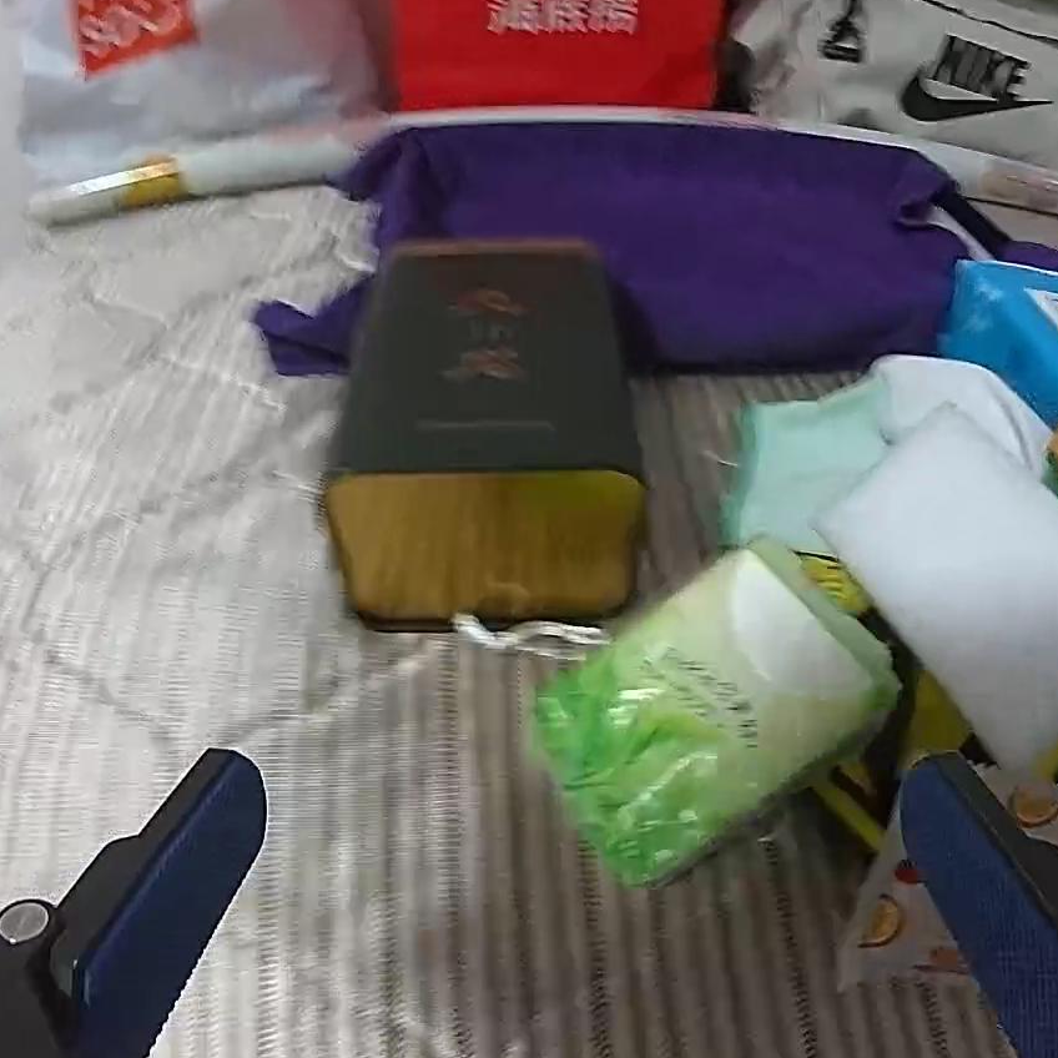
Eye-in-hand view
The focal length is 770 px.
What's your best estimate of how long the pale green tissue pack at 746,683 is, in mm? Approx. 76mm.
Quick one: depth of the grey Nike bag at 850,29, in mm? Approx. 438mm.
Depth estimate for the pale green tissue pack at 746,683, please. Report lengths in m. Approx. 0.162m.
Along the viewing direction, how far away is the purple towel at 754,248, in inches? Approx. 14.8in.
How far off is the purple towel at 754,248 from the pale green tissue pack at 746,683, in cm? Approx. 28.5cm.
